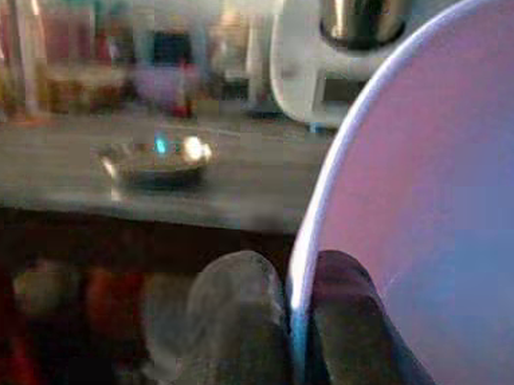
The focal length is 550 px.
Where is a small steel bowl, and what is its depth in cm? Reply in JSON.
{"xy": [167, 160], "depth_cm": 61.8}
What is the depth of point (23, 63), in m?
0.836
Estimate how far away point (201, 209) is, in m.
0.548
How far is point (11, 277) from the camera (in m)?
0.997
